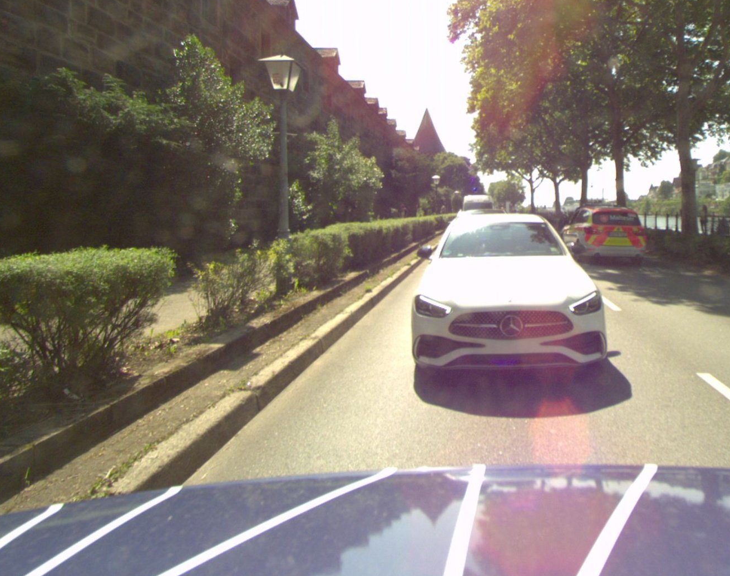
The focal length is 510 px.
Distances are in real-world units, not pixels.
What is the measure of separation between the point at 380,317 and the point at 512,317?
4065mm

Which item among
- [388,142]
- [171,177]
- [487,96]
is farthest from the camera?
[388,142]

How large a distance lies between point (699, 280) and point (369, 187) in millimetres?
18308

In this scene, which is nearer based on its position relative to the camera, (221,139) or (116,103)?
(116,103)

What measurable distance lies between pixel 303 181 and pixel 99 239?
11782mm

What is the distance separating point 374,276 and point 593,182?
37.0m

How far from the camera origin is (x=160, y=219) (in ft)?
35.0

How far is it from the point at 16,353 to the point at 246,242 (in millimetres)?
14525

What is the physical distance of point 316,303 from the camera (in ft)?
24.8

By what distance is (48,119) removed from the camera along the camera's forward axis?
9213 millimetres

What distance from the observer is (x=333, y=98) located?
89.3 feet

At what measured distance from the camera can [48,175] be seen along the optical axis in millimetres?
9134

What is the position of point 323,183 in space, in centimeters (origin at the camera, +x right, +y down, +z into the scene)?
(-141, -404, 1995)

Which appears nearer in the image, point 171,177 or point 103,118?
point 103,118

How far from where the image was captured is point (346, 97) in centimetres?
2986

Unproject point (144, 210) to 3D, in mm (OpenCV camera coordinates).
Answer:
(-3788, -1474, 10166)

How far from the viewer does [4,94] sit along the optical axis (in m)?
8.15

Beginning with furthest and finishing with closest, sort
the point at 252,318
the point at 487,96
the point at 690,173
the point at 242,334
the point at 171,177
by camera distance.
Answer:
1. the point at 487,96
2. the point at 690,173
3. the point at 171,177
4. the point at 252,318
5. the point at 242,334

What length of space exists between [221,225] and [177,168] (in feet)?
7.39

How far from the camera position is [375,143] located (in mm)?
38844

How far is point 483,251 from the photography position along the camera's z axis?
24.5 feet

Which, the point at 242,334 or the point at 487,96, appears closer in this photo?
the point at 242,334

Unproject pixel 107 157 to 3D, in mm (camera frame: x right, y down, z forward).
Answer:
(-4240, -2317, 9691)
